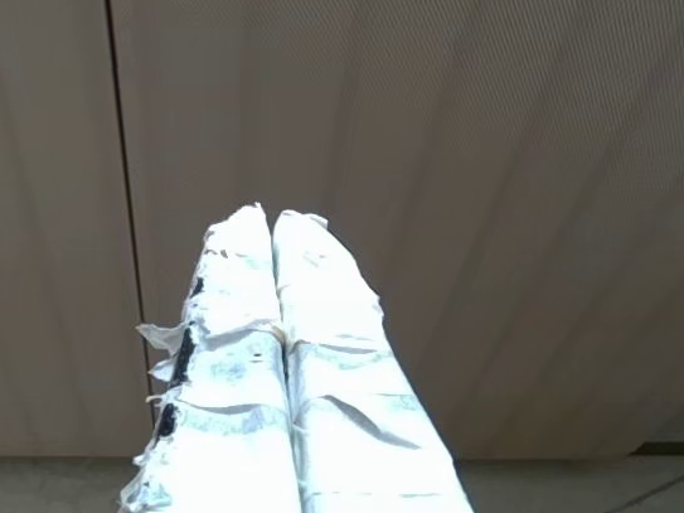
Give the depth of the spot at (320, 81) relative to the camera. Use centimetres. approx. 36.9 centimetres
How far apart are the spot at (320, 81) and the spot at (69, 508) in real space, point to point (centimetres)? approx. 52.5 centimetres
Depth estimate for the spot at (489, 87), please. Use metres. approx. 0.385 metres
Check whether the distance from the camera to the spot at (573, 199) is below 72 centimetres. yes
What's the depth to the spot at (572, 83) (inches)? approx. 15.3 inches
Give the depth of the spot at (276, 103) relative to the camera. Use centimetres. approx. 37.7 centimetres
